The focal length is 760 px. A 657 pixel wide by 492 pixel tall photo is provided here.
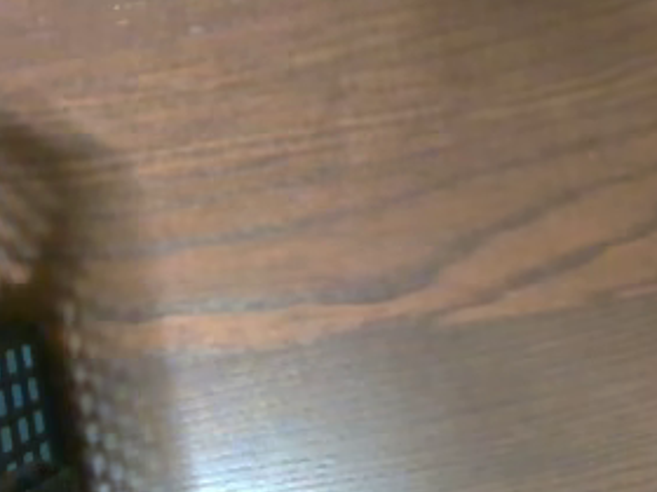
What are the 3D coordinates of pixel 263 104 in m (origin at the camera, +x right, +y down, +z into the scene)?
(-0.025, -0.058, 0.320)

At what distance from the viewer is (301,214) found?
1.041 ft

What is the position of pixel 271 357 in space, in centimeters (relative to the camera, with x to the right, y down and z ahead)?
(-2.2, 4.6, 31.7)

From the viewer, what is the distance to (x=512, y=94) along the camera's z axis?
0.312 metres

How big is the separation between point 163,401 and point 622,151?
216mm

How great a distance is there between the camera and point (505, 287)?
1.018 ft

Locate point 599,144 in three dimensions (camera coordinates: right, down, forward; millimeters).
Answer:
(114, -43, 309)

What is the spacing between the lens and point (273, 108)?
31.9 centimetres

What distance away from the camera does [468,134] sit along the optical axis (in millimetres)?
313

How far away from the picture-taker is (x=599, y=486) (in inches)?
12.03

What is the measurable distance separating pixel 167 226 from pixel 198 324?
42 millimetres

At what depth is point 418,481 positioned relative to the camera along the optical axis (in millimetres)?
311

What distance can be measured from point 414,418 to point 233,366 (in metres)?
0.077

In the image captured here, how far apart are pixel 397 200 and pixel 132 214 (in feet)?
0.353

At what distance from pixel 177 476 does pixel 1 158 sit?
0.147 metres

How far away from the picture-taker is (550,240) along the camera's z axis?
0.310 m

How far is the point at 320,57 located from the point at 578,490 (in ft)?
0.689

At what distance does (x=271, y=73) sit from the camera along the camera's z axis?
1.049ft
